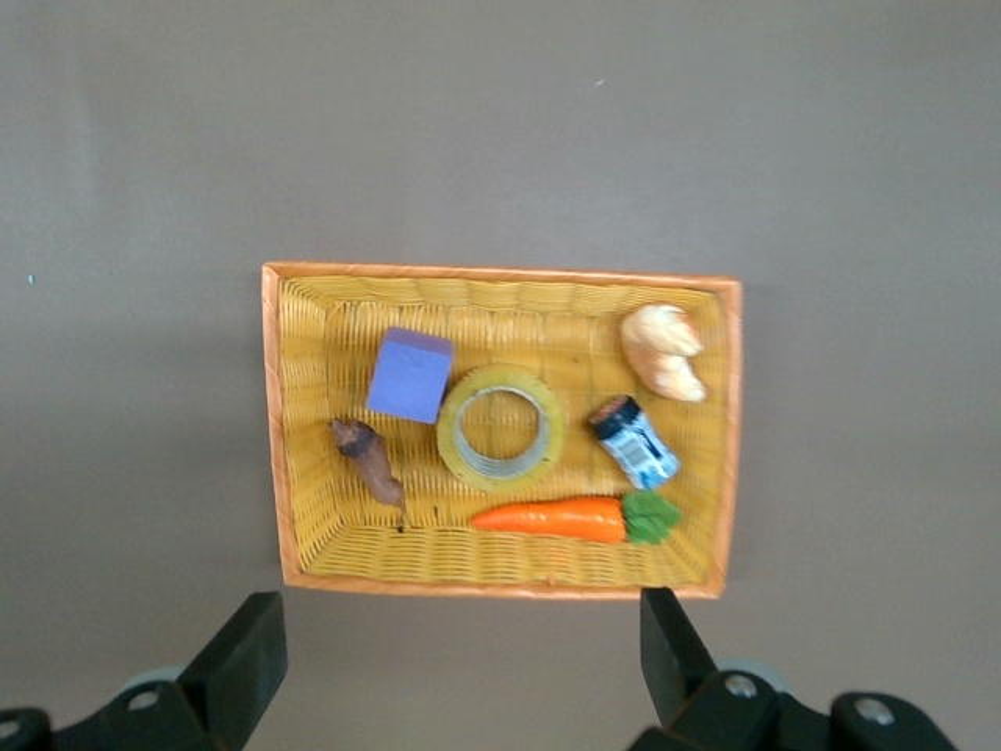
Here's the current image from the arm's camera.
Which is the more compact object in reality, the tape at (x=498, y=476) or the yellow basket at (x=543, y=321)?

the tape

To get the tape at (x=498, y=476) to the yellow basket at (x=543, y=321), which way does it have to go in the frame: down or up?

up

